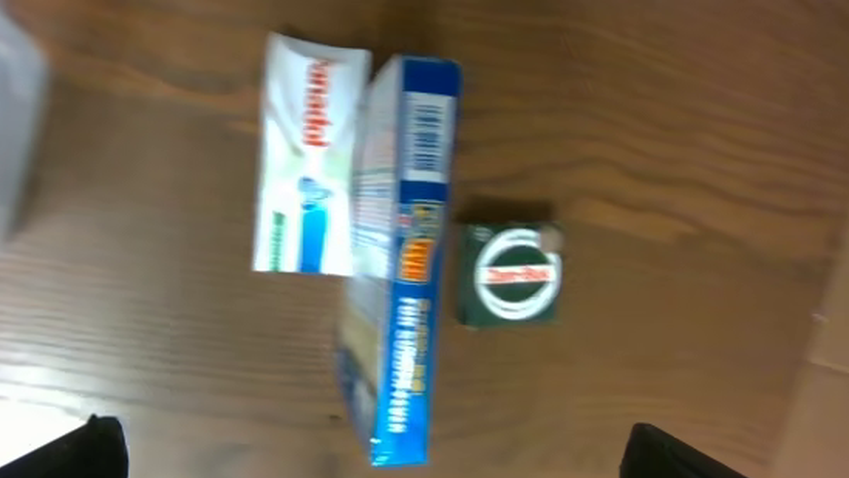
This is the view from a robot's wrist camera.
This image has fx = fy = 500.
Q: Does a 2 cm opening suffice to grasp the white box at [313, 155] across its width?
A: No
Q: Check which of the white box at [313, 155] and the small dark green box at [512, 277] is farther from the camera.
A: small dark green box
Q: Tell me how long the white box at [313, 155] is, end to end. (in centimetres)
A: 11.7
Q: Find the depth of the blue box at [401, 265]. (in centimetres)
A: 20.2
